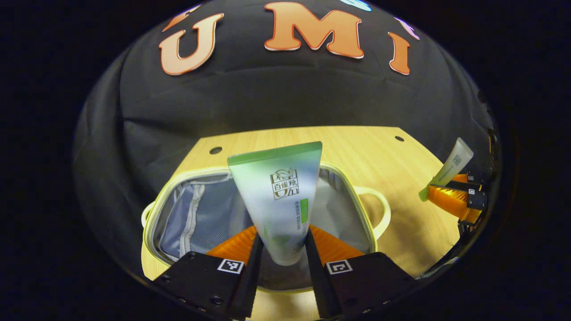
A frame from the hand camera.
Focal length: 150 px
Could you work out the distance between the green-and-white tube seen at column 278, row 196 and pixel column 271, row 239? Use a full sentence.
distance from the green-and-white tube seen at column 278, row 196 to pixel column 271, row 239 is roughly 0.056 meters
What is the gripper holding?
It is holding a pale green and white squeeze tube.
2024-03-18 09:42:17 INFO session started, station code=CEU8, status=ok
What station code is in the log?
The station code is CEU8.
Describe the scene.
A gripper with orange fingers holds an item above an open, pale-rimmed case on a light wooden table. Behind the table is a dark backdrop with large orange letters. The edges of the wide-angle view are black.
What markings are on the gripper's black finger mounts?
Square black-and-white tags
